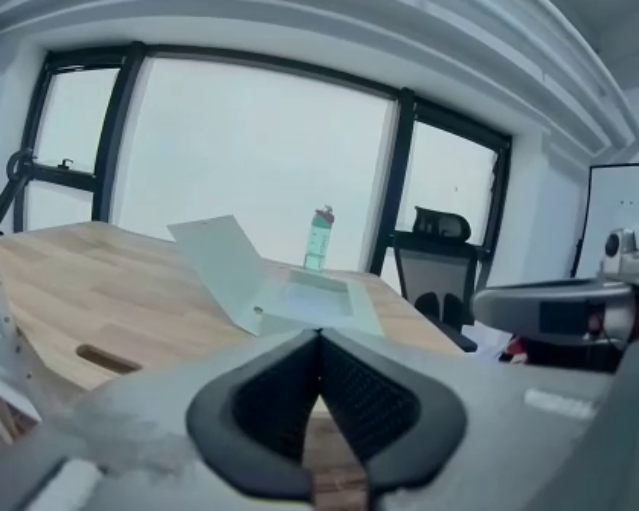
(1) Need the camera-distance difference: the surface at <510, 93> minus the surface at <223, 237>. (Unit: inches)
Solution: 12.4 in
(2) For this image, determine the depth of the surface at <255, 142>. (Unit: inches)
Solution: 44.2 in
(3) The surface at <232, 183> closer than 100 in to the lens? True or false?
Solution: true
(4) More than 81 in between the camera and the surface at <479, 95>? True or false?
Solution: false
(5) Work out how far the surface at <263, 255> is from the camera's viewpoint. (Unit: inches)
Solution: 50.4 in
